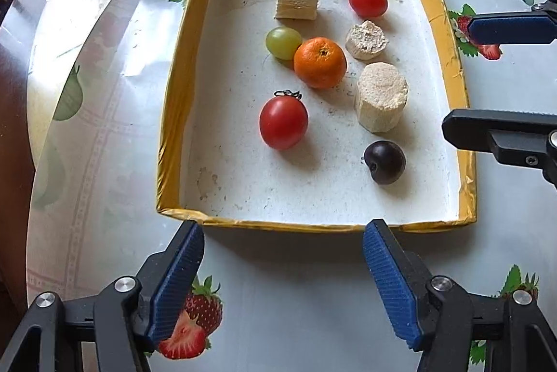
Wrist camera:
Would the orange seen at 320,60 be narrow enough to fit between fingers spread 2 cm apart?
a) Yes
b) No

b

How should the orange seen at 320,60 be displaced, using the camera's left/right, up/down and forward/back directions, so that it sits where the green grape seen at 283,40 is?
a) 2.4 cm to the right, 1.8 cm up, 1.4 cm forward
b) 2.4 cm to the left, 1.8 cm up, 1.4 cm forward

b

